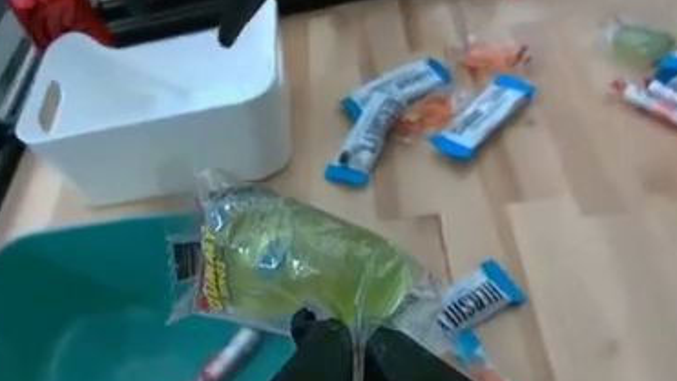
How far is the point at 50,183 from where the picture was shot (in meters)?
0.49

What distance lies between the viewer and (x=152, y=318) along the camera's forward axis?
0.38 m

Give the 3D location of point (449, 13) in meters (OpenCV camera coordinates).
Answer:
(0.099, -0.159, 0.556)

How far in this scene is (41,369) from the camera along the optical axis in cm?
35.7

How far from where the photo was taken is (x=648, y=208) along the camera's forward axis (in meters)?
0.38

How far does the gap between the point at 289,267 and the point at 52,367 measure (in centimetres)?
32.2

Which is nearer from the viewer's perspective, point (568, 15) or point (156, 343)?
point (156, 343)

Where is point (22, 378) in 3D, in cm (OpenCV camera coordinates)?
(-19.4, 11.5, 34.2)

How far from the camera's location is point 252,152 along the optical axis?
0.43 m

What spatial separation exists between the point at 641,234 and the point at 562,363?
10.4cm

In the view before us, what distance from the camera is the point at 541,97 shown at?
46.4 centimetres

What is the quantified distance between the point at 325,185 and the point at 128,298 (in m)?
0.16

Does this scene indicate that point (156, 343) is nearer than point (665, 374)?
No

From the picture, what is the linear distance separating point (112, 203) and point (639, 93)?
402mm

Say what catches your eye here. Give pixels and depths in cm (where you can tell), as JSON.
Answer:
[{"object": "slim red candy", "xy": [208, 369], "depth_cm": 33.6}, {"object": "teal tray", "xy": [59, 360], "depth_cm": 36.5}, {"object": "green wrapped candy", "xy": [296, 261], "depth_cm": 11.1}, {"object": "white tray", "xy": [159, 106]}]

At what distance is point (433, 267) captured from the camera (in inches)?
14.87

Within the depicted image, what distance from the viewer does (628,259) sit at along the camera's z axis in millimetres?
360

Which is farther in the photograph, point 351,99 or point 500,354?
point 351,99
